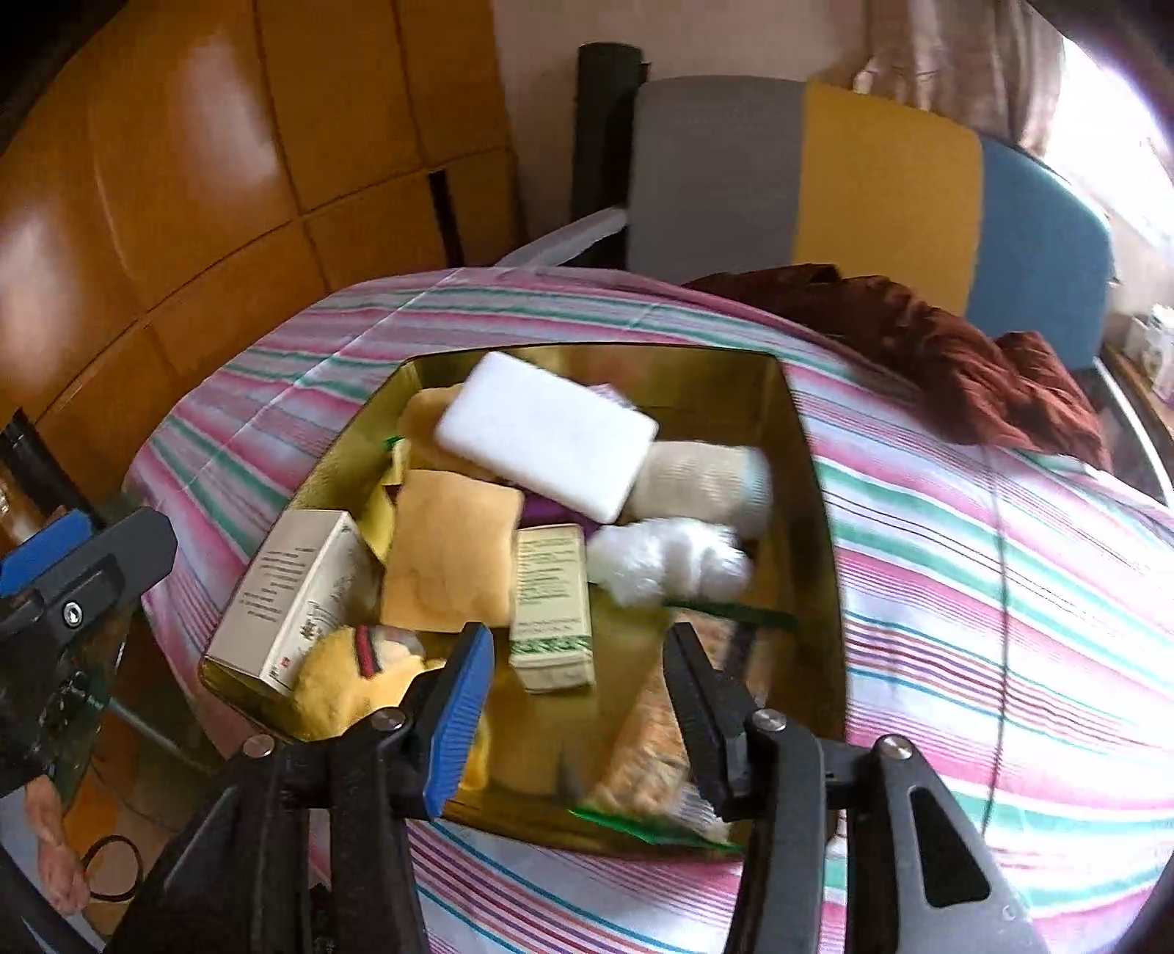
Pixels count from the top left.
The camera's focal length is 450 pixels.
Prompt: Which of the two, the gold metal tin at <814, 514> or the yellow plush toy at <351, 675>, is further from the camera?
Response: The gold metal tin

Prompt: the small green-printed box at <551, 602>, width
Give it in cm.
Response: About 3 cm

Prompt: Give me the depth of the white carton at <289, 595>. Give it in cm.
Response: About 17 cm

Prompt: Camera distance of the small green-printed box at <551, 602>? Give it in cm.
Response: About 18 cm

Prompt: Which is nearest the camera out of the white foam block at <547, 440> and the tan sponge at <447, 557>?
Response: The tan sponge

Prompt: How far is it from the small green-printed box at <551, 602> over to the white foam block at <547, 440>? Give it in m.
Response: About 0.08 m

